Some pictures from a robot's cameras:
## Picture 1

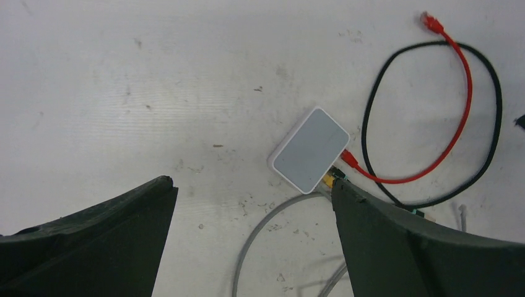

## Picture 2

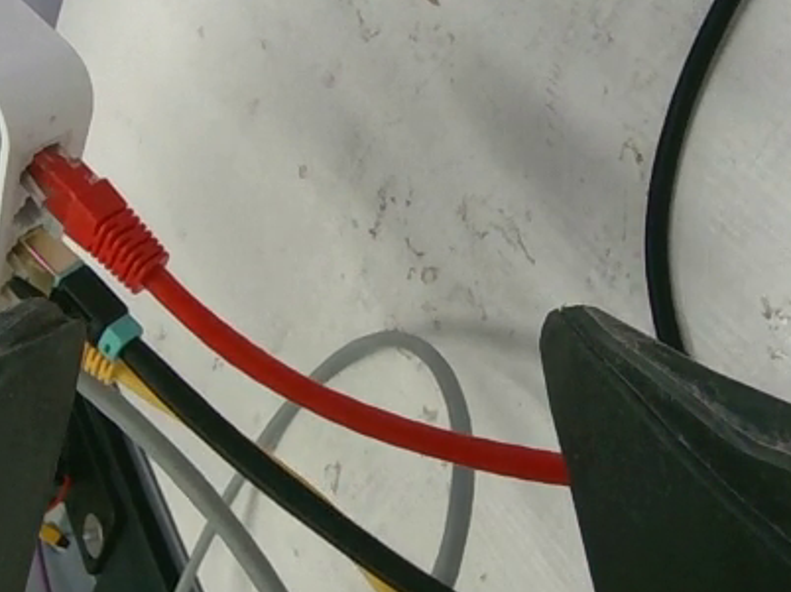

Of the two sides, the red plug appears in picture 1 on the right.
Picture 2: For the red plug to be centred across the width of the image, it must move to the right.
